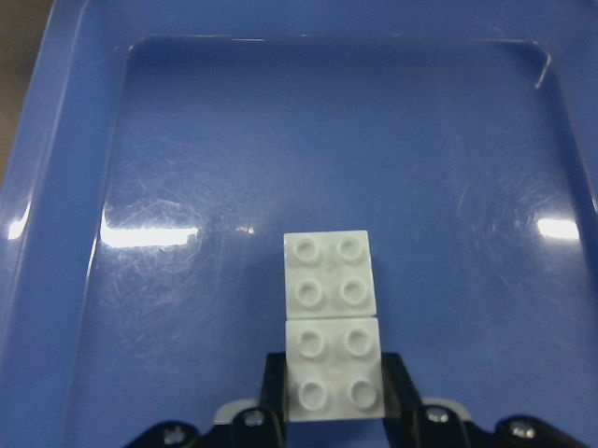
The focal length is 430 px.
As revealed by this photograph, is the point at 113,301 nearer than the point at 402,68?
Yes

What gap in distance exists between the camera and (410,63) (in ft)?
0.722

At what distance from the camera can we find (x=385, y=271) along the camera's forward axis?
178 millimetres

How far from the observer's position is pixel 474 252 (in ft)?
0.598

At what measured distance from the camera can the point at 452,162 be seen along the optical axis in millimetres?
199

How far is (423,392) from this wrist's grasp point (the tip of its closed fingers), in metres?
0.034

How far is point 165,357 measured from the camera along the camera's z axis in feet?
0.537

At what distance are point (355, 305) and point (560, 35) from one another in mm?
179

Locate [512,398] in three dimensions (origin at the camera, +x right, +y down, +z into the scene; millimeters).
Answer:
(77, 66, 161)

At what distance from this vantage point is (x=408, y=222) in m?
0.187

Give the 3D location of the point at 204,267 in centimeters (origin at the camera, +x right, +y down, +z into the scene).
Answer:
(-4.1, 1.9, 17.7)

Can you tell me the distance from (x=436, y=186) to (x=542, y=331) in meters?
0.073

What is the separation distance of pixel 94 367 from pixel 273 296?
72 mm

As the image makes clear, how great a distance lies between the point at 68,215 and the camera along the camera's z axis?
17.1 cm

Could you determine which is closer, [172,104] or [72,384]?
[72,384]

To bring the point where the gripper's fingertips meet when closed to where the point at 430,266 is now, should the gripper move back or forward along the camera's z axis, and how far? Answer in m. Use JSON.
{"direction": "forward", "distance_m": 0.020}

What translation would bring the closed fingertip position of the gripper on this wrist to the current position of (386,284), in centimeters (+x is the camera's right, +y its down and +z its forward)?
(2.2, -3.4, 1.7)

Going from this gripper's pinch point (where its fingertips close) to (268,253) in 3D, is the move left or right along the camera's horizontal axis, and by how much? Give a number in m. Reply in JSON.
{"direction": "left", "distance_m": 0.026}

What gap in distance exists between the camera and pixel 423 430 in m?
0.105

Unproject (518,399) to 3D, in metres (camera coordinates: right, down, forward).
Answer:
(0.079, 0.067, 0.160)

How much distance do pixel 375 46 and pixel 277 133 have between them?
0.239ft

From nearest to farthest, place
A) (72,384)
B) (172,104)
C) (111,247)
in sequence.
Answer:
(72,384)
(111,247)
(172,104)

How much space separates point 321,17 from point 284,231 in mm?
114

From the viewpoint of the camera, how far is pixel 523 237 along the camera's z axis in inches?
7.29

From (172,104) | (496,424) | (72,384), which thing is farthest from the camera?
(172,104)

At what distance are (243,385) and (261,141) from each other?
0.106m

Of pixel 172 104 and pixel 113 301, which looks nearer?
pixel 113 301
